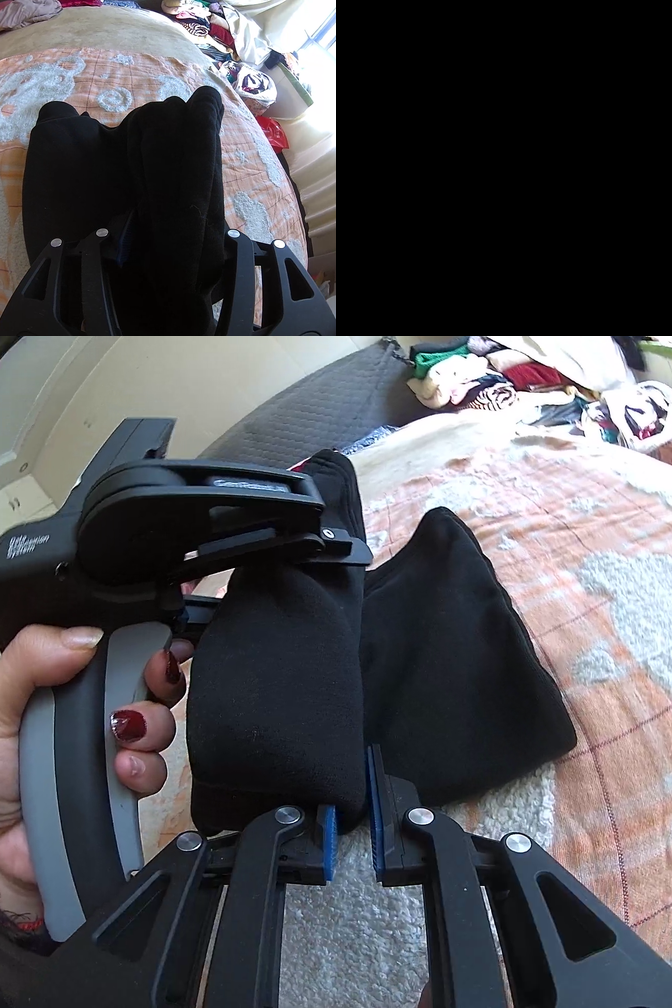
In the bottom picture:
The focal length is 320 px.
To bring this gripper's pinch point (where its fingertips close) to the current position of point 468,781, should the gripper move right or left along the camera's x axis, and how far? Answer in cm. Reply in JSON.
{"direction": "right", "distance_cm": 4.1}

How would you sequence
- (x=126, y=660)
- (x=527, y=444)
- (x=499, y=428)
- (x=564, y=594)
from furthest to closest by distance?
(x=499, y=428) → (x=527, y=444) → (x=564, y=594) → (x=126, y=660)

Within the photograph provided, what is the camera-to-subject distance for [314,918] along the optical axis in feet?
0.386

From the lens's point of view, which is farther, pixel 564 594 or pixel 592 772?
pixel 564 594

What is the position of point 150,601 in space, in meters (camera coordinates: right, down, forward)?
(-0.066, -0.025, 0.096)

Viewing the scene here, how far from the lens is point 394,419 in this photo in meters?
1.385

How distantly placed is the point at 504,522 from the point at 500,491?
89mm

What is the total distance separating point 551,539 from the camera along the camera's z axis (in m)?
0.189

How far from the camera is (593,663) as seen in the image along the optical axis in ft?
0.374

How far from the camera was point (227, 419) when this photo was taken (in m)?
1.585

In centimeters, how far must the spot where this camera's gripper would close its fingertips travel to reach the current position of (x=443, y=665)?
6.2

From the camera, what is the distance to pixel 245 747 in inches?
3.21

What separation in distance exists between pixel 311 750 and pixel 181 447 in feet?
8.473

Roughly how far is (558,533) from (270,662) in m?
0.242

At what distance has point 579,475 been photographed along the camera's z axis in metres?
0.214

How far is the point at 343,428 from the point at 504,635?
1930 millimetres

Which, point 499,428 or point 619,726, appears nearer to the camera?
point 619,726

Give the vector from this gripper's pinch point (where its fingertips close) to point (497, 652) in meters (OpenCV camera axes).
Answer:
(0.065, -0.047, 0.004)

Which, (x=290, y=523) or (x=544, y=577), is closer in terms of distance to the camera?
(x=290, y=523)

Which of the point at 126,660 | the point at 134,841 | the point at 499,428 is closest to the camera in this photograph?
the point at 134,841

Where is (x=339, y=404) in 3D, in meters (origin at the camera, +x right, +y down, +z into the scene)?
(-0.014, -1.560, 1.369)

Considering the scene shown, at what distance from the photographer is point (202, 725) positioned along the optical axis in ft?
0.266

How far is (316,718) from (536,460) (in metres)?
0.441

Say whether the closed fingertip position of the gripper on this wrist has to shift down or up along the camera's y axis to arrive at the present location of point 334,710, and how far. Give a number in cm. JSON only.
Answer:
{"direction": "up", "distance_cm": 2.6}

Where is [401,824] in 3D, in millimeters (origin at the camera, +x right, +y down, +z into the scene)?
(16, 39, 74)

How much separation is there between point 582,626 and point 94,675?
0.222 meters

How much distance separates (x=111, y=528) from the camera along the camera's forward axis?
6.5 centimetres
